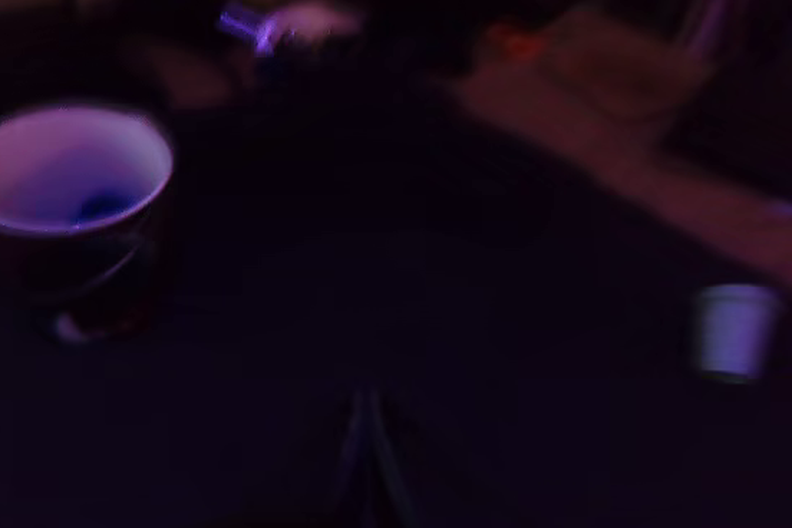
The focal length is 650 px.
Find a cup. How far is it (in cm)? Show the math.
Location: (738, 314)
Endpoints: (737, 383), (741, 284)
Span in the image = sqrt((741 - 737)**2 + (383 - 284)**2) = 99 px
Actual span ~ 4.8 cm
Depth = focal length * actual span / span in the image = 650 * 4.8 / 99 = 31.5 cm
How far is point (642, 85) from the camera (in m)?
0.540
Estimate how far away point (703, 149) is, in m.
0.453
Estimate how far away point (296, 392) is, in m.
0.291
